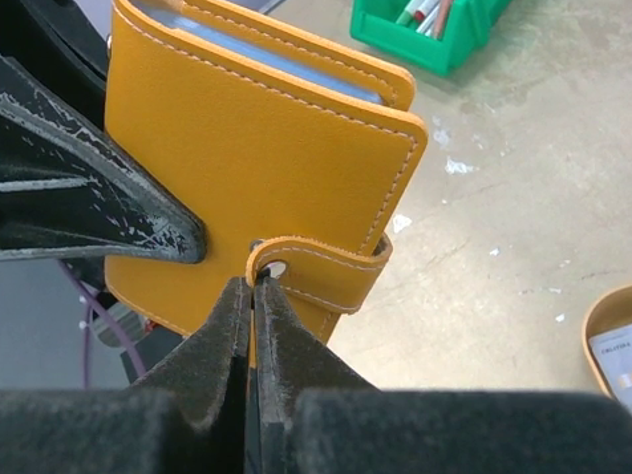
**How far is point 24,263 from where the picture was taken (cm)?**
Approximately 68.9 centimetres.

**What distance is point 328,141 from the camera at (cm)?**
I'd estimate 12.3 centimetres.

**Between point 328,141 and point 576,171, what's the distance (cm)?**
roughly 42.4 centimetres

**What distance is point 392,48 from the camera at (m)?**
I'd say 0.571 metres.

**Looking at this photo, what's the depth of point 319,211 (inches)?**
Depth: 5.4 inches.

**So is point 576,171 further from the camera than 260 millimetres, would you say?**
Yes

